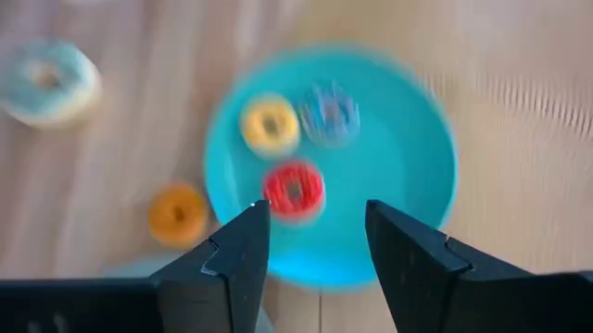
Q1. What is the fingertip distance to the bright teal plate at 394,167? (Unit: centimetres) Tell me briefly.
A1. 17 cm from the fingertips.

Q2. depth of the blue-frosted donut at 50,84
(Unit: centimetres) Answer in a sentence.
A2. I'd estimate 26 cm.

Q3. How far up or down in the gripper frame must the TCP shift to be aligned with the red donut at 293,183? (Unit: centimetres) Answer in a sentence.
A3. Go 4 cm down.

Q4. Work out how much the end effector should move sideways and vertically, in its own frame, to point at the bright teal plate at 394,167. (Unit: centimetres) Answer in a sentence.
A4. Shift 7 cm right and 4 cm down.

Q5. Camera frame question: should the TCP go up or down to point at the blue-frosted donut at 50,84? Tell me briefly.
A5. Up, as the camera sees it.

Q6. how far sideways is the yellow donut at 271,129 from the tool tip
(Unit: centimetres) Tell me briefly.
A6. 3 cm left, approximately.

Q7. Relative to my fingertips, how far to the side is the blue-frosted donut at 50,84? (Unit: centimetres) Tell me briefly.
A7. Around 23 cm left.

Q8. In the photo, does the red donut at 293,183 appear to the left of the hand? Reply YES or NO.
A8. YES

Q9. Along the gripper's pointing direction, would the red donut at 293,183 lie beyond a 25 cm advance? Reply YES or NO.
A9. NO

